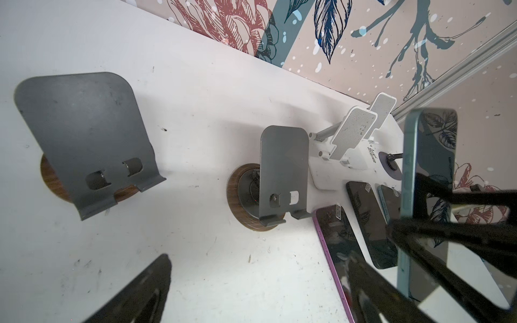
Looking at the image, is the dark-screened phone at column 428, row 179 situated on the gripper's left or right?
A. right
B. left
A
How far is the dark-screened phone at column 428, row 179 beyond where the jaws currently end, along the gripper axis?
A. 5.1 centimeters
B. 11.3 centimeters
A
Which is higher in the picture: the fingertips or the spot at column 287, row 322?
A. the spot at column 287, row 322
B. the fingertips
B
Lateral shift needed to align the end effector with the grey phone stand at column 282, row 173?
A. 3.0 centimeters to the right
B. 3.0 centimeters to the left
A
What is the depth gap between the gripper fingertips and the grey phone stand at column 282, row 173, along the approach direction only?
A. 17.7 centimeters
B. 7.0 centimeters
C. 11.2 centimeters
C
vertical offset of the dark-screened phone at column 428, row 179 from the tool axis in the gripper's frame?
1.3 centimeters up
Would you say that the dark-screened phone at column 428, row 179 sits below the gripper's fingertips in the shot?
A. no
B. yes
A
